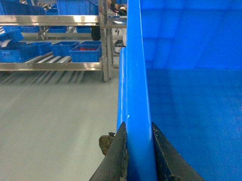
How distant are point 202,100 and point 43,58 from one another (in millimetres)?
2253

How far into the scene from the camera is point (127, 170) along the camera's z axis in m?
0.075

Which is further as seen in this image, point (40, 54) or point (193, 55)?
point (40, 54)

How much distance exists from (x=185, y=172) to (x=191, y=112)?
0.771 feet

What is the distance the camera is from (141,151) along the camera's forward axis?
0.081 m

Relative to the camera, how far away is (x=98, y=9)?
1597mm

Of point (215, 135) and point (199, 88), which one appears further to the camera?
point (199, 88)

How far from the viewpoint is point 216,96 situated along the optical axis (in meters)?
0.296

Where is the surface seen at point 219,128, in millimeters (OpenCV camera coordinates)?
(162, 60, 260)

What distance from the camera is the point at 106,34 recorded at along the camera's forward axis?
1739 millimetres

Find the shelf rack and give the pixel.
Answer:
[53, 42]

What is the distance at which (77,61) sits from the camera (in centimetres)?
179.9

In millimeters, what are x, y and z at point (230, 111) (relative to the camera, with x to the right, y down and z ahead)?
(193, 33, 278)

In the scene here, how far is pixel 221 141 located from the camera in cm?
24.8

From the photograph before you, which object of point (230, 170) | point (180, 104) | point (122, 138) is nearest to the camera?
point (122, 138)

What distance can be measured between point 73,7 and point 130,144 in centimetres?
170.8

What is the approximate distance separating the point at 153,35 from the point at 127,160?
0.219 m

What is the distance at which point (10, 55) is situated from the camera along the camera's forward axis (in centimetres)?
184.3
